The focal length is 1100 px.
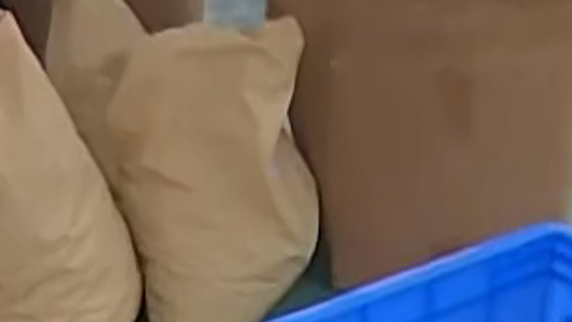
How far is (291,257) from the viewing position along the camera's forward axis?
1734 mm

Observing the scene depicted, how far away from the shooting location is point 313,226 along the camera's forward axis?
181.5 cm

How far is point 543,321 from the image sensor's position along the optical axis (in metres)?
0.871

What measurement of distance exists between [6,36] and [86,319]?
1.610 feet

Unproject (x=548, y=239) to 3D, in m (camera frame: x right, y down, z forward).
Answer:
(0.194, 0.059, 0.840)

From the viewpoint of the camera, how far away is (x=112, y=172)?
195.3cm

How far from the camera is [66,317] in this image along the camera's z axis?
5.479 feet

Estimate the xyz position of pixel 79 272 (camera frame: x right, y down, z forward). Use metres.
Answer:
(-0.317, 0.171, 1.668)

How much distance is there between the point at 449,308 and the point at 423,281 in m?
0.035

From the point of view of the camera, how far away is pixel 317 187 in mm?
1840

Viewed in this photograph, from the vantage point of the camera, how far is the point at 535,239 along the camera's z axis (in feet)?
2.758

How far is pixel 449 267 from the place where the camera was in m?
0.820

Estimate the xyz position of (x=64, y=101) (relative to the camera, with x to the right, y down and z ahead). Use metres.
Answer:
(-0.389, -0.105, 1.921)

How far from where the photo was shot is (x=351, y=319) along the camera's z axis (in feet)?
2.544
